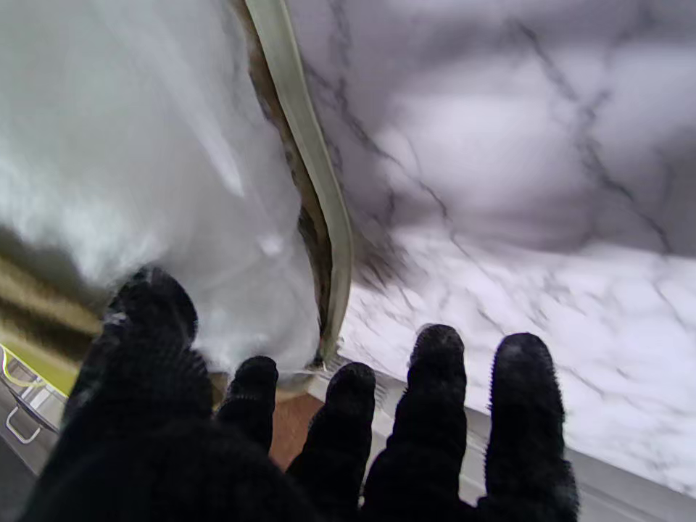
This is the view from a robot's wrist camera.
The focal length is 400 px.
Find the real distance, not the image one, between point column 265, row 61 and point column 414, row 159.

6.7 cm.

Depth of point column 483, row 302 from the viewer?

23.6 cm.

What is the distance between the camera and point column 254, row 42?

13.5 cm.

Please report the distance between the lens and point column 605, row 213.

14.8 cm.

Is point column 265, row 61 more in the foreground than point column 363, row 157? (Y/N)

Y.

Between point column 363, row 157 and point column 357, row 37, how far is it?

5.3 cm.

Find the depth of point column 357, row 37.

12.8 cm.

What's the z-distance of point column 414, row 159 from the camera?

16.3 cm.

